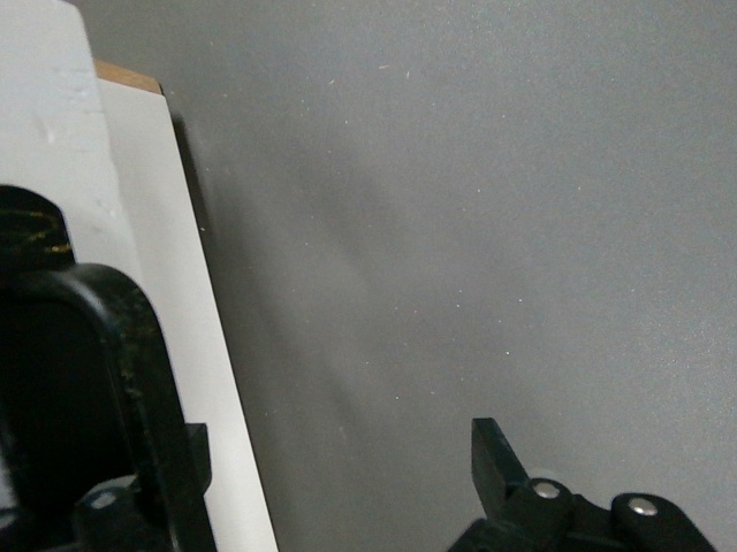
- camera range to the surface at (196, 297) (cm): 26.2
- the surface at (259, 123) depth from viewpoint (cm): 25.6
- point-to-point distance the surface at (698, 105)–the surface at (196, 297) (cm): 28.1
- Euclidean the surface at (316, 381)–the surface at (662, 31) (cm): 26.3
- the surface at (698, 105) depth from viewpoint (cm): 21.3
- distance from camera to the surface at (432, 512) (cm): 29.3
